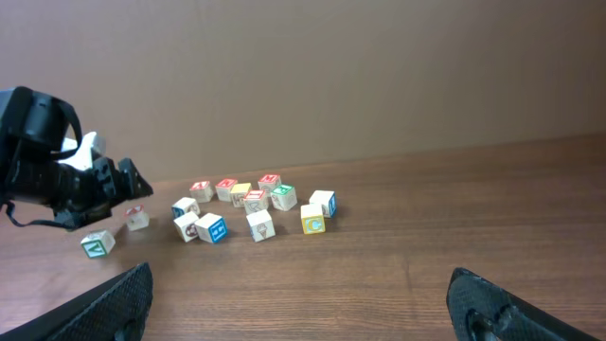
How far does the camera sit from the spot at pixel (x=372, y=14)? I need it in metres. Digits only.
0.51
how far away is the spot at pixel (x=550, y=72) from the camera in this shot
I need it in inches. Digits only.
21
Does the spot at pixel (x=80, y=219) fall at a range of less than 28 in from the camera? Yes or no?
Yes.
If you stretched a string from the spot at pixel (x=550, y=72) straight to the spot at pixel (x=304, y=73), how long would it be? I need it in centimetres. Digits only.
42
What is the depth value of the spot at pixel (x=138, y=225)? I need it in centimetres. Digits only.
52
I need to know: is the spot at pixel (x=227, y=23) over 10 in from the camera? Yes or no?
Yes.
